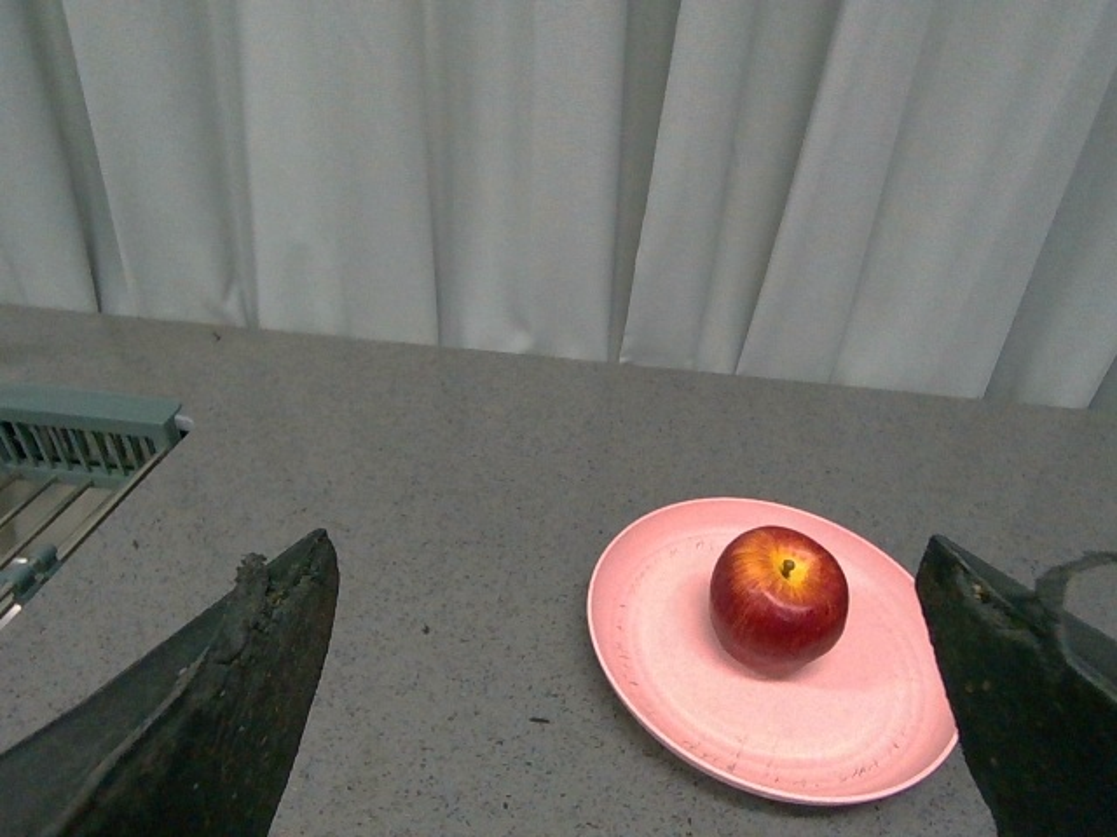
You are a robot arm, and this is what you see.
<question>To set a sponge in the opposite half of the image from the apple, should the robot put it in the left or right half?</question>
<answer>Left.</answer>
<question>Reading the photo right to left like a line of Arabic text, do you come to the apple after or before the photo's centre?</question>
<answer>Before.</answer>
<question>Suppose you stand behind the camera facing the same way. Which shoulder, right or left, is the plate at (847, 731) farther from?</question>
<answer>Left.</answer>
